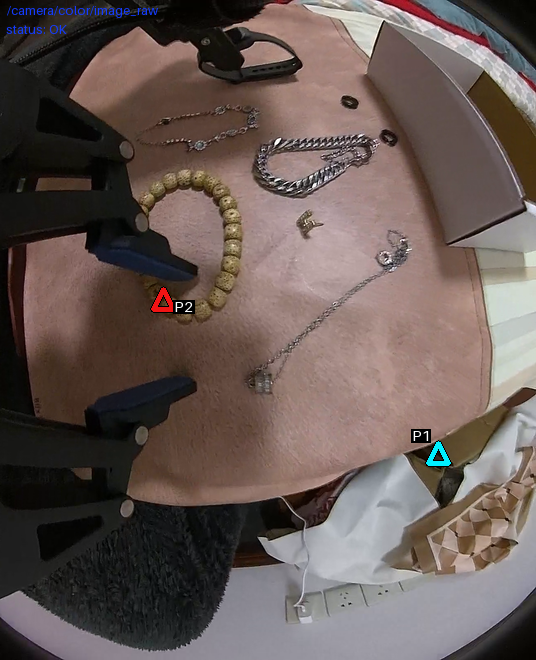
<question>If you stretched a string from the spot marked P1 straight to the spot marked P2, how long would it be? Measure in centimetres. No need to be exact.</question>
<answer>62 cm.</answer>
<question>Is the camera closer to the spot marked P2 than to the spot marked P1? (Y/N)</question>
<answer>Y.</answer>
